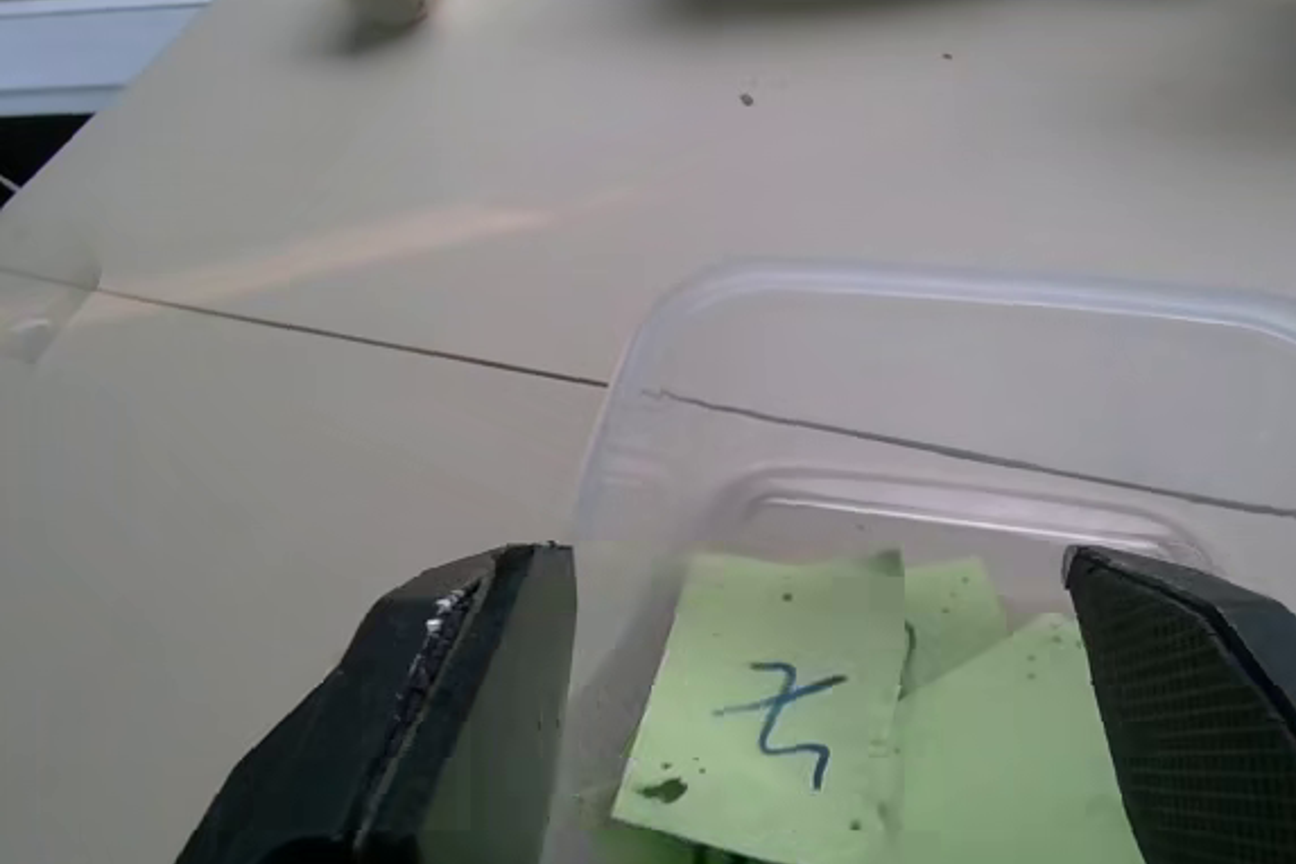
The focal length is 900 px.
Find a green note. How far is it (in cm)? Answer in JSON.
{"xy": [761, 758], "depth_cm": 15.3}
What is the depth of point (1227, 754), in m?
0.070
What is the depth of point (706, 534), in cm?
22.0
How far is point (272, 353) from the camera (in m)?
0.291
